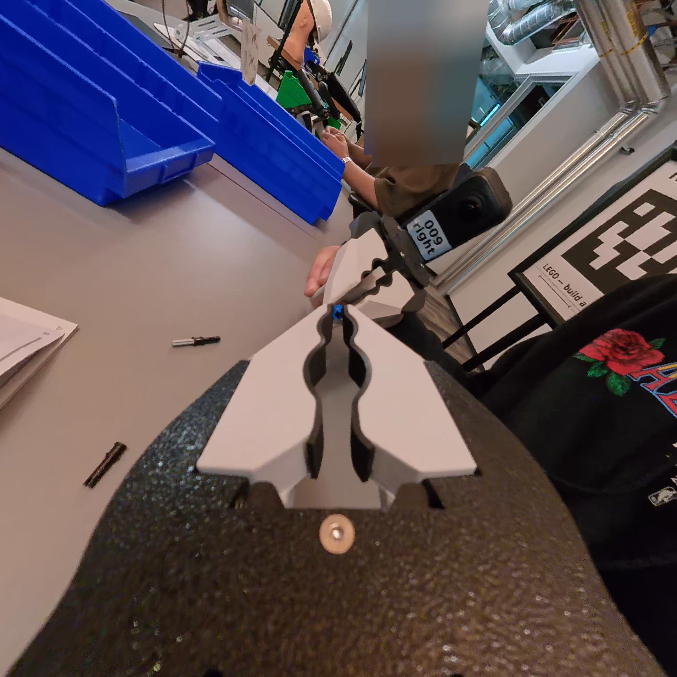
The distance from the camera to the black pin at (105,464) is 16 cm.
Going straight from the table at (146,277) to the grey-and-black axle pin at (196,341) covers 8 cm.
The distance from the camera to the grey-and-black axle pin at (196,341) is 24 cm.
